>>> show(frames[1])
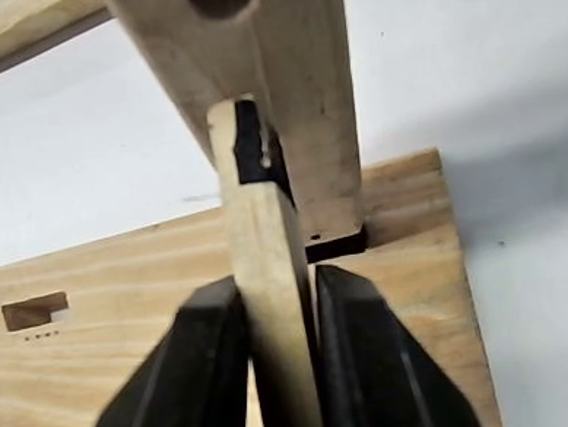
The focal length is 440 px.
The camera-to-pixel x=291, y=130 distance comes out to 9.6 centimeters.
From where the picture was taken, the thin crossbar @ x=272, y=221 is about 8.2 centimeters away.
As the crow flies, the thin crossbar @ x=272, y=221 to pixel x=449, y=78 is 14.2 centimeters.
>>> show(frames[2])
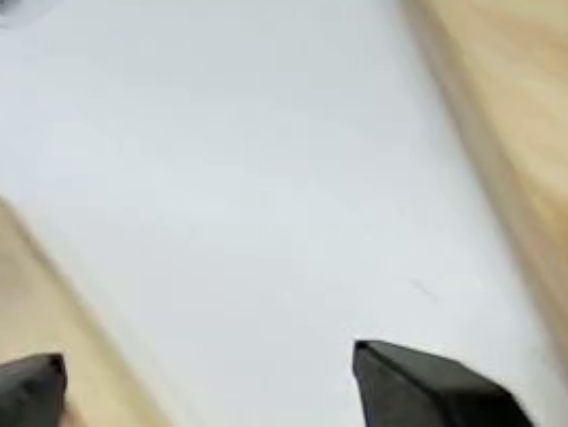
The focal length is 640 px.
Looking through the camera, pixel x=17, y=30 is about 35.6 centimeters away.
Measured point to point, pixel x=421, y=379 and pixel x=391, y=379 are 0.8 centimeters apart.
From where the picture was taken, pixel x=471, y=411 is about 7.1 centimeters away.
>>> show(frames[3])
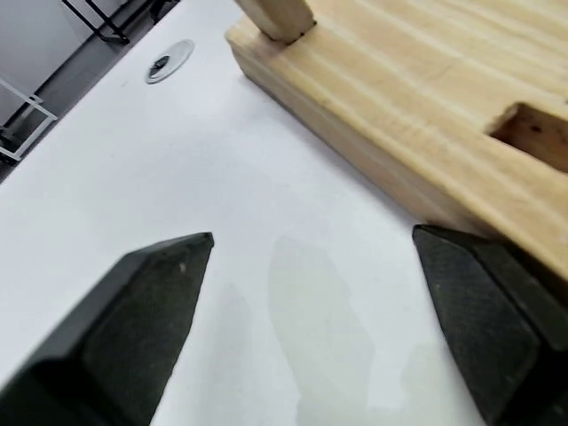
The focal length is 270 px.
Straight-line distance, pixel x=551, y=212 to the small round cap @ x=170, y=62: 32.0 centimeters.
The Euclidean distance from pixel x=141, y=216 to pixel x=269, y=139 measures 9.7 centimeters.
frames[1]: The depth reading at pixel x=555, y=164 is 18.3 centimeters.
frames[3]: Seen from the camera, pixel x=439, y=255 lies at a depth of 7.6 centimeters.
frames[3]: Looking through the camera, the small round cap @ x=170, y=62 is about 27.1 centimeters away.
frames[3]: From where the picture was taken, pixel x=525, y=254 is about 6.8 centimeters away.
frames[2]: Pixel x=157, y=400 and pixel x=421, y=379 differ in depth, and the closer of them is pixel x=421, y=379.
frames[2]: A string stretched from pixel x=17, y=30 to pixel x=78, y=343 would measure 22.0 centimeters.
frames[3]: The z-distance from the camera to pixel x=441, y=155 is 8.3 centimeters.
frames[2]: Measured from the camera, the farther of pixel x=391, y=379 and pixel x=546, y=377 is pixel x=546, y=377.
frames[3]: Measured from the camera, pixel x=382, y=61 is 10.9 centimeters away.
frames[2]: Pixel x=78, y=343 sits 20.8 centimeters from the camera.
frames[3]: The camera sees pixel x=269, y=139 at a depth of 16.0 centimeters.
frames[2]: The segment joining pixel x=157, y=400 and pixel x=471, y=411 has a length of 13.9 centimeters.
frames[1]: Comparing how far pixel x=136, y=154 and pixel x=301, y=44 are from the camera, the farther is pixel x=136, y=154.
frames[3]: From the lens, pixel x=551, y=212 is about 6.7 centimeters away.
